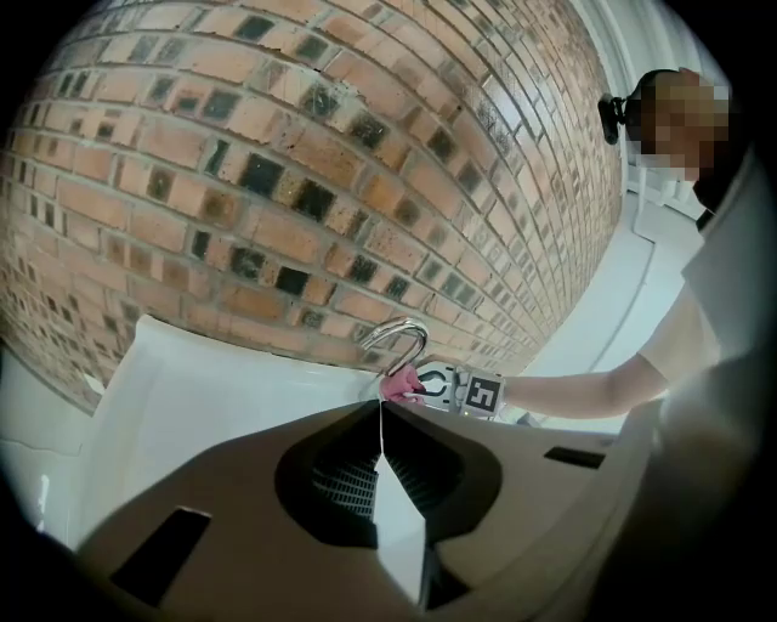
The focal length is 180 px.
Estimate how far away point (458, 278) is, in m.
0.393
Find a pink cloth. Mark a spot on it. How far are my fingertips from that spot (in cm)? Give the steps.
Where the fingertips would meet: pixel (398, 392), depth ≈ 11.0 cm
Pink cloth: pixel (406, 380), depth ≈ 34.9 cm
Ahead = object depth - fingertip depth = 34.9 - 11.0 = 23.9 cm
Right of the fingertips ≈ 3.2 cm
Down from the fingertips ≈ 9.1 cm
Total distance = √(ahead² + right² + down²) = √(23.9² + 3.2² + 9.1²) = 25.8 cm
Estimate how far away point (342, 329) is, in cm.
36.0
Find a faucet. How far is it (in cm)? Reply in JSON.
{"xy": [414, 327], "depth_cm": 30.4}
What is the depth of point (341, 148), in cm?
19.0
